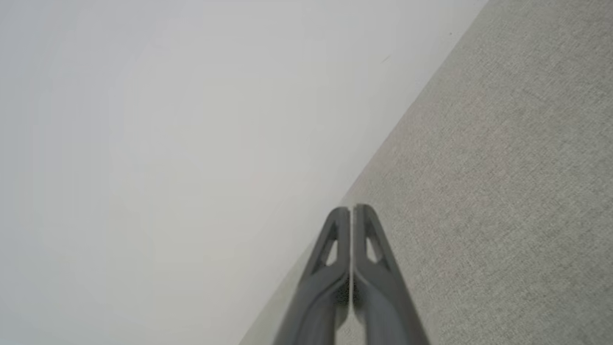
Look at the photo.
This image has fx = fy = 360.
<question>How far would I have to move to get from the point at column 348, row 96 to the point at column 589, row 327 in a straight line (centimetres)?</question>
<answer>52</answer>
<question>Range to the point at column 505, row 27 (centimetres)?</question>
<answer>30</answer>
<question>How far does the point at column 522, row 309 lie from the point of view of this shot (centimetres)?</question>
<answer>17</answer>
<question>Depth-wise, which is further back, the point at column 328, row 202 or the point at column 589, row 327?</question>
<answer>point at column 328, row 202</answer>
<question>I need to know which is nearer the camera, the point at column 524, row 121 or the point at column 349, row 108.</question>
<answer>point at column 524, row 121</answer>
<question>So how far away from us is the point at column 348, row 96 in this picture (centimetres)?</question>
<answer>62</answer>
